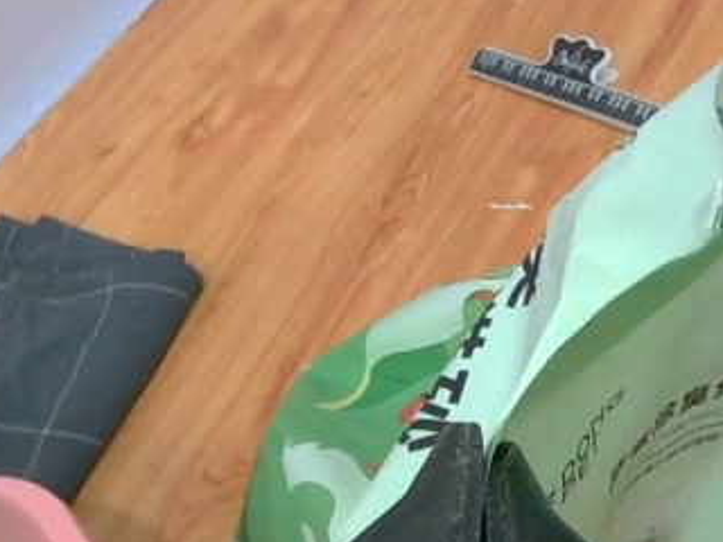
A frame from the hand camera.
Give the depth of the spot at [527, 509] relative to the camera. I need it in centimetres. Maybe 10.3 centimetres.
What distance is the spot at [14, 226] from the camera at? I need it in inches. The spot at [14, 226] sits about 24.7 inches away.
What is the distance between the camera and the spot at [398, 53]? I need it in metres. 0.651 metres or so.
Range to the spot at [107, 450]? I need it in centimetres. The spot at [107, 450] sits about 49.7 centimetres away.
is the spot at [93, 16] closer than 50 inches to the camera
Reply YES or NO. YES.
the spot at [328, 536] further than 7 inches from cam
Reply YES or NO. YES.
